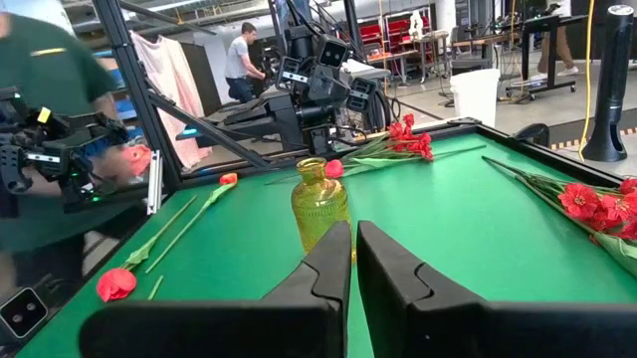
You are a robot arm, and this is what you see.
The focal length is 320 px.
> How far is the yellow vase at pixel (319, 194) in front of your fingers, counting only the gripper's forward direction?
About 22.8 centimetres, forward only.
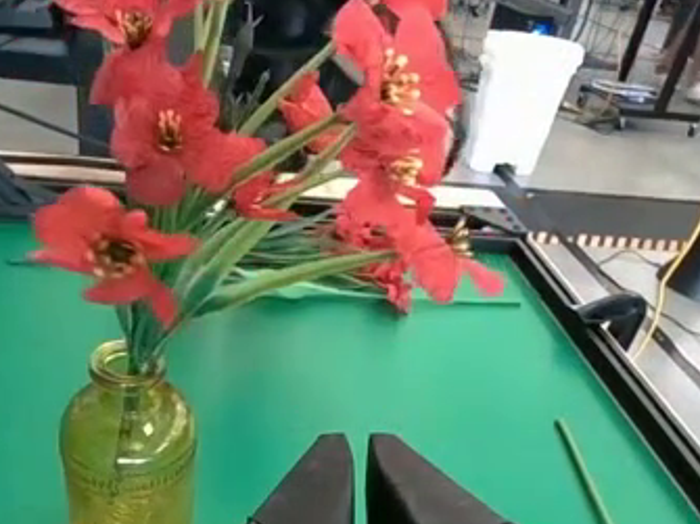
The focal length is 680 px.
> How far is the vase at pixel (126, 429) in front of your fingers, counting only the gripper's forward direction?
About 16.7 centimetres, forward only.
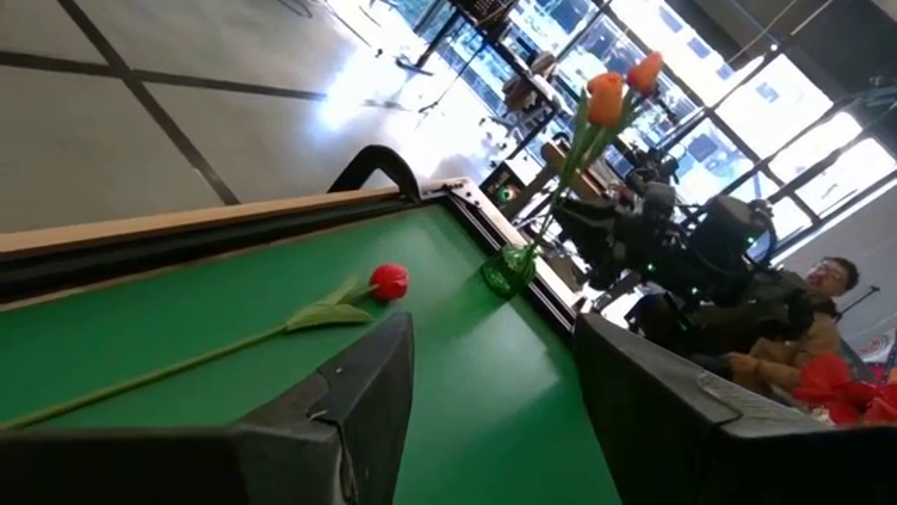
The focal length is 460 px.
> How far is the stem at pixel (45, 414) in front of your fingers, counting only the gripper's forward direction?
About 8.1 centimetres, forward only.
